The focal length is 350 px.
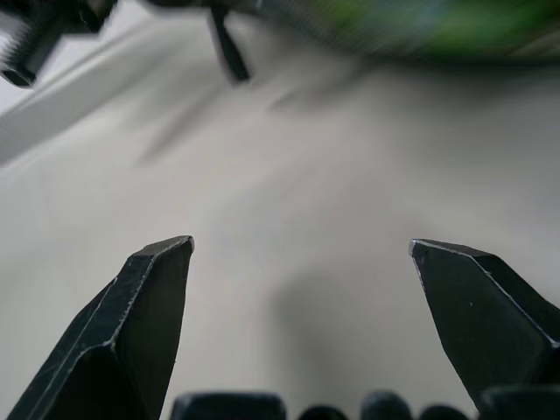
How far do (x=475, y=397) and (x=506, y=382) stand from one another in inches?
0.43

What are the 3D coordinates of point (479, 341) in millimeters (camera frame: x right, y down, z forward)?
(43, 28, 72)

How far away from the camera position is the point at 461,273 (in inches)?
3.09

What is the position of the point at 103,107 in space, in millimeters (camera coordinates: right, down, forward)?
(-138, -82, 272)

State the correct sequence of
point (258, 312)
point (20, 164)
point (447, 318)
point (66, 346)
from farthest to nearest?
1. point (20, 164)
2. point (258, 312)
3. point (447, 318)
4. point (66, 346)

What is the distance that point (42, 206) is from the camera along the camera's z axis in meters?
0.22

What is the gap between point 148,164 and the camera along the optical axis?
0.22 m

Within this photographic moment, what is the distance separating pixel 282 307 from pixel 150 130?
0.16m

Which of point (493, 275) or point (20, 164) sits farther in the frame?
point (20, 164)

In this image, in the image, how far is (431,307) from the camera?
0.09 metres

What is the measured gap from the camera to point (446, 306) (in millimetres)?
85

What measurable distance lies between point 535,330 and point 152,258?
0.07m

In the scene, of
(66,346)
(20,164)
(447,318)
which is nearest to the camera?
(66,346)

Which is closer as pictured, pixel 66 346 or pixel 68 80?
pixel 66 346

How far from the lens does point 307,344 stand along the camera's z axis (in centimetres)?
11.9

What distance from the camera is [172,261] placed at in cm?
8.4

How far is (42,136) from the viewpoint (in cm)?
27.1

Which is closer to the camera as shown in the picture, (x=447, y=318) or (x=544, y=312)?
(x=544, y=312)

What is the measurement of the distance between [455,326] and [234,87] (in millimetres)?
199

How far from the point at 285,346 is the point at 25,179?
9.04 inches

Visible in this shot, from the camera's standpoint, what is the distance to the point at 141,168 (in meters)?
0.22

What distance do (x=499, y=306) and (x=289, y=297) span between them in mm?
80

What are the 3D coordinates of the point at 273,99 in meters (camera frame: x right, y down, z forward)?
(-0.002, -0.069, 0.215)
